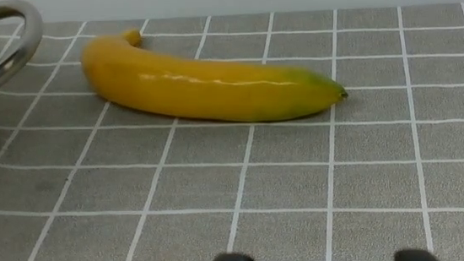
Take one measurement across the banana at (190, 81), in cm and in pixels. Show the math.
Real size ≈ 16.1 cm
Edge pixels: (81, 57), (318, 111)
Size in pixels = √((318 - 81)² + (111 - 57)²) = 243 px
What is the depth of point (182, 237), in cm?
37.3
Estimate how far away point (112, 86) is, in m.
0.476
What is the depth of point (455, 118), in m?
0.452
